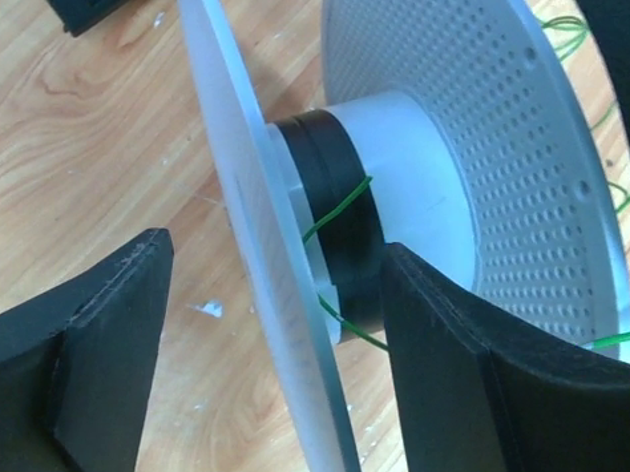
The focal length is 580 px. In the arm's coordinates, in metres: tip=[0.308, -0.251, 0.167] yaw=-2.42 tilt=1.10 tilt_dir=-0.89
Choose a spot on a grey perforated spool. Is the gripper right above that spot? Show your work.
Grey perforated spool: pixel (433, 36)
Spot straight below the gripper: (274, 249)
Error right in the picture ~ 0.042 m
Error up in the picture ~ 0.059 m
Picture right, in the arm's axes = (cos(yaw), sin(yaw)) = (cos(-2.42), sin(-2.42)) = (-0.751, -0.661)
Picture up, in the arm's axes = (-sin(yaw), cos(yaw)) = (0.661, -0.751)
Move = error right * picture right + error up * picture up = 0.042 * (-0.751, -0.661) + 0.059 * (0.661, -0.751) = (0.007, -0.072) m
Goal = tip + move = (0.308, -0.251) + (0.007, -0.072) = (0.315, -0.323) m
Length of the move = sqrt(0.007**2 + (-0.072)**2) = 0.072 m
Lined up (within 0.02 m)? 0.072 >= 0.02, so no
